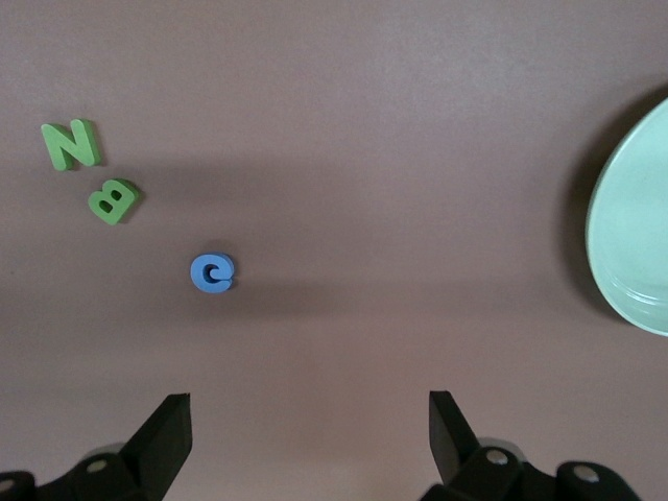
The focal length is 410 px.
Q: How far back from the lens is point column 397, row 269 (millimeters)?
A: about 317 mm
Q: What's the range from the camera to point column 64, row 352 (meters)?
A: about 0.329 m
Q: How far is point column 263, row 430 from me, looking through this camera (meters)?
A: about 0.358 m
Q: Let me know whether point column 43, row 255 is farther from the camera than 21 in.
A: no
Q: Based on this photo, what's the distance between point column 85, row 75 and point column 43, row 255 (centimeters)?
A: about 13.7 cm
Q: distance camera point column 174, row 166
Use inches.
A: about 11.3 in
